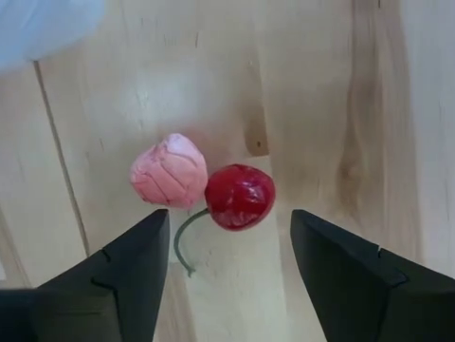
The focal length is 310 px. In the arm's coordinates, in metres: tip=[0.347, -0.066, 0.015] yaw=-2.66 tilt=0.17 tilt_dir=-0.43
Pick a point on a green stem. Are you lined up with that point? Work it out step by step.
Green stem: at (182, 228)
Where the gripper would land: (239, 219)
Gap right in the picture ~ -0.024 m
Gap up in the picture ~ -0.012 m
Picture right, in the arm's axes = (cos(yaw), sin(yaw)) = (cos(-2.66), sin(-2.66)) = (-0.886, -0.463)
Picture up, in the arm's axes = (-sin(yaw), cos(yaw)) = (0.463, -0.886)
Move = gap right * picture right + gap up * picture up = -0.024 * (-0.886, -0.463) + (-0.012) * (0.463, -0.886) = (0.016, 0.022) m
New position = tip + move = (0.347, -0.066) + (0.016, 0.022) = (0.363, -0.044) m
Length of the move = sqrt(0.016**2 + 0.022**2) = 0.027 m
Lined up (within 0.02 m)? 0.027 >= 0.02, so no
